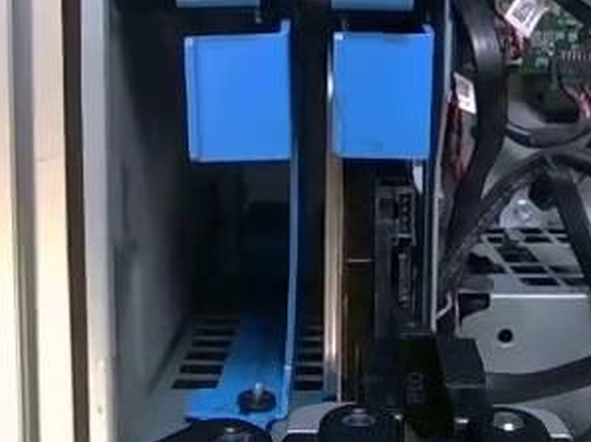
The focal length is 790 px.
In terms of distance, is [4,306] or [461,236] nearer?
[461,236]

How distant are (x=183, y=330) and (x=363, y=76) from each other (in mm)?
128

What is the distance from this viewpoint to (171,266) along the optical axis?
0.234 m

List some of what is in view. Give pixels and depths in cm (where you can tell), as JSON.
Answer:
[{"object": "disk", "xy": [383, 98], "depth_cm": 15.9}, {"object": "black wire plug", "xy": [425, 361]}]

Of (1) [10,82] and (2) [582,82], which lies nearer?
(2) [582,82]

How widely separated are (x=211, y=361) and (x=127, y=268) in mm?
59

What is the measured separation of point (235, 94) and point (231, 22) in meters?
0.015

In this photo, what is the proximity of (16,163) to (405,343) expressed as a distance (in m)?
0.216

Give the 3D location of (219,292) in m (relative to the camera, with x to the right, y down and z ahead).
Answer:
(-0.028, 0.026, 0.297)

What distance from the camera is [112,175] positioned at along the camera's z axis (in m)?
0.158

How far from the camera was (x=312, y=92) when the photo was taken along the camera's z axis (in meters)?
0.172

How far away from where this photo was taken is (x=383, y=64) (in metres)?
0.157

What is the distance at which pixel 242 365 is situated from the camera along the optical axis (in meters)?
0.229

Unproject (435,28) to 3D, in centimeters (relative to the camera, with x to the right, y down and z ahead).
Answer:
(2.9, -4.0, 15.9)

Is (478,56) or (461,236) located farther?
(461,236)

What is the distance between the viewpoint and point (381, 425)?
11.9 cm

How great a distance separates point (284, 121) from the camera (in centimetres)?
16.1

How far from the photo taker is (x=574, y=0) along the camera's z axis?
191 millimetres
